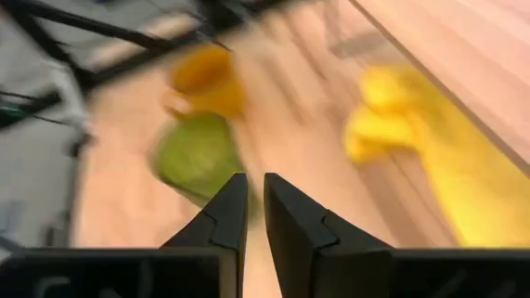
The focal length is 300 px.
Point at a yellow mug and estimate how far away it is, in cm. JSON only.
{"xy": [207, 92], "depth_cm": 45.9}
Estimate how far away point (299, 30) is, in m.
0.60
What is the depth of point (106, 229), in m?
0.47
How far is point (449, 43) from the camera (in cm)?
29.0
